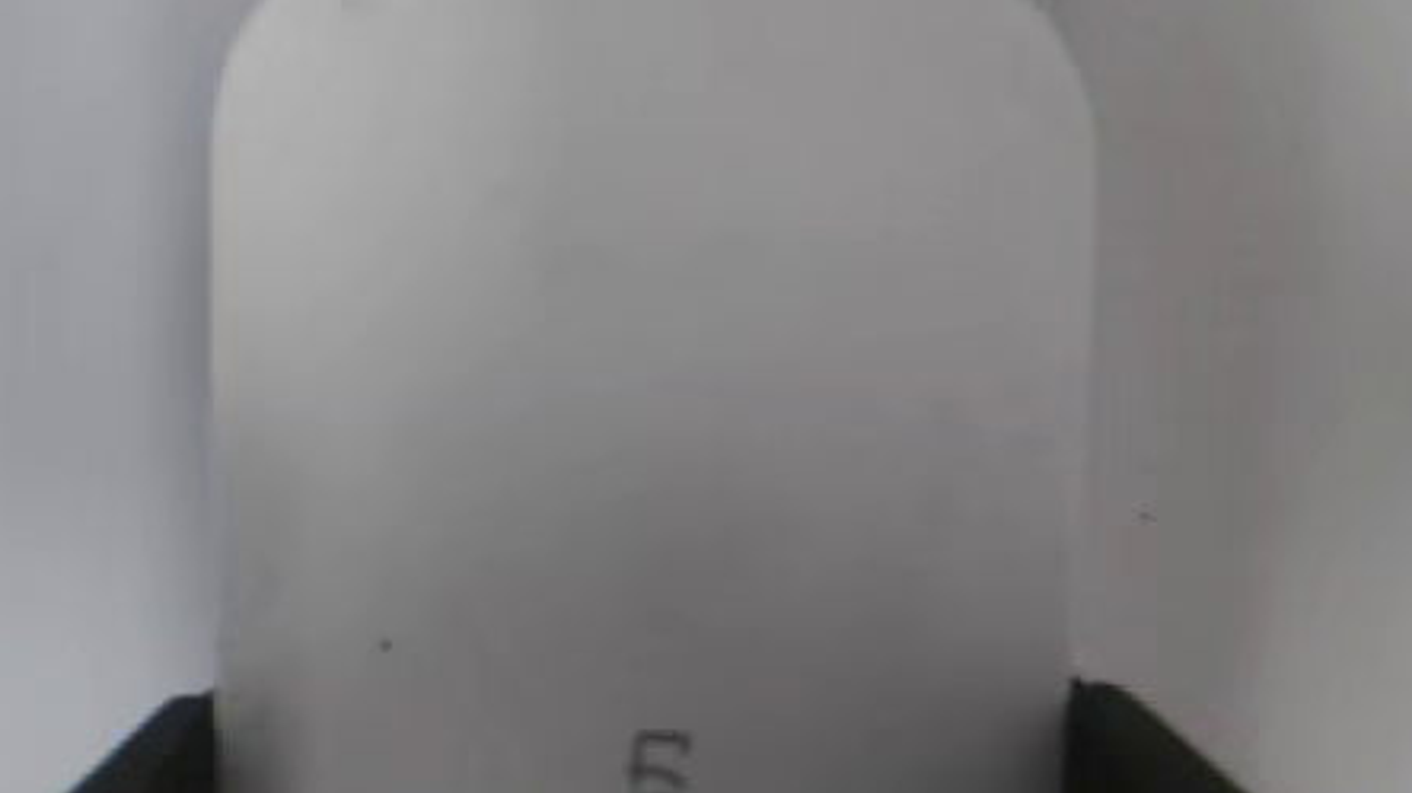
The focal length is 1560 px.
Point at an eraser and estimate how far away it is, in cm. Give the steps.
Position in the image: (648, 399)
Edge pixels: (222, 605), (1067, 615)
Size in pixels = √((1067 - 222)² + (615 - 605)²) = 845 px
True size ≈ 5.7 cm
Depth = focal length × true size / size in pixels = 1560 × 5.7 / 845 = 10.5 cm
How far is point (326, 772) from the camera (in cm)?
10.4
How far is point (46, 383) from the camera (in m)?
0.163
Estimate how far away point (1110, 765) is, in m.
0.103
